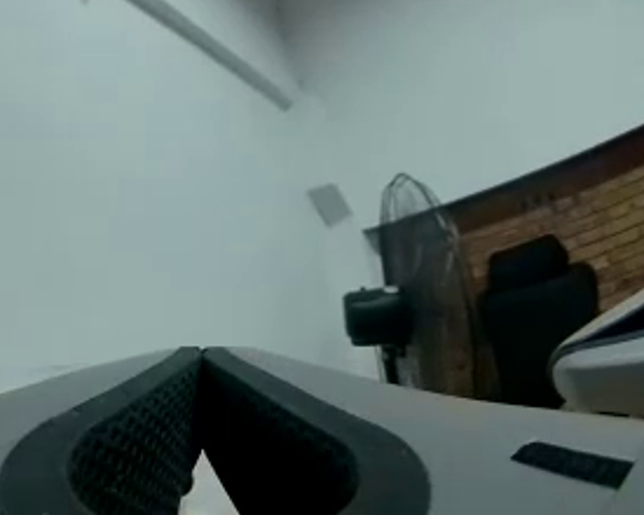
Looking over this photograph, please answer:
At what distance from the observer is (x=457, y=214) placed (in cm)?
166.4

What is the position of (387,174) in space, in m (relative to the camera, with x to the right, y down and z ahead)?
(0.320, -0.382, 1.715)

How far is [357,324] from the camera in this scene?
101.0cm

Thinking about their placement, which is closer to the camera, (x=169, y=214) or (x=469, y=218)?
(x=169, y=214)

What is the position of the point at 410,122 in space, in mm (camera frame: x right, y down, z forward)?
(448, -616, 1670)

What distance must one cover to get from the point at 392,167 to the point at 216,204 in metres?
0.983

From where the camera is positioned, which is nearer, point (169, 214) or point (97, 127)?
point (97, 127)

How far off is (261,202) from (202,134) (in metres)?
0.350

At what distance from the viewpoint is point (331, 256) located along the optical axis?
1.808 m

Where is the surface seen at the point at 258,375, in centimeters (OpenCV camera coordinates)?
(-1.6, 3.3, 10.0)

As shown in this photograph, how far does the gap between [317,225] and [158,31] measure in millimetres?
1115

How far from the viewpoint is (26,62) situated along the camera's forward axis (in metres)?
0.466

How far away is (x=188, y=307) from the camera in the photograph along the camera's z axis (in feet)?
2.735

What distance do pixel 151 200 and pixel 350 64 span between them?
4.779 ft

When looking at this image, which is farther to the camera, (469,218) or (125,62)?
(469,218)

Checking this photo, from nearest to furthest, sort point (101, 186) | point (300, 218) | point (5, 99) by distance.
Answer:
point (5, 99)
point (101, 186)
point (300, 218)

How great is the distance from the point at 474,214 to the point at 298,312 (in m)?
0.915

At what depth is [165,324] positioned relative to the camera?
0.753m

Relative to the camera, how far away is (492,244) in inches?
65.72

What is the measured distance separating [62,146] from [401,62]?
1.650 meters

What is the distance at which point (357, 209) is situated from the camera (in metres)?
1.763

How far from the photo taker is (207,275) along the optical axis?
92.2cm

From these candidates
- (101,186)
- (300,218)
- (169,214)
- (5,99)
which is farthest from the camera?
(300,218)
